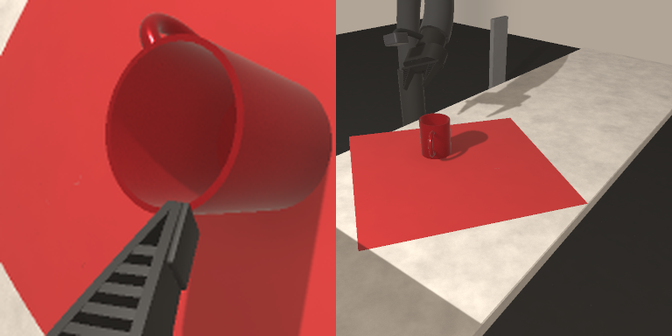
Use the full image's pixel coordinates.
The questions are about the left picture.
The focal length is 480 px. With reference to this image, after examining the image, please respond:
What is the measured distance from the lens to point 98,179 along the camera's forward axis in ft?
1.12

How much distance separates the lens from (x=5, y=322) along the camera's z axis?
0.43m

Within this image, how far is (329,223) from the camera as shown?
23.0 cm

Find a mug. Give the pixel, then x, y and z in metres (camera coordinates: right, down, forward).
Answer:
(195,128), at (0.015, -0.021, 0.256)

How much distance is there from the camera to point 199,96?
24.5 centimetres
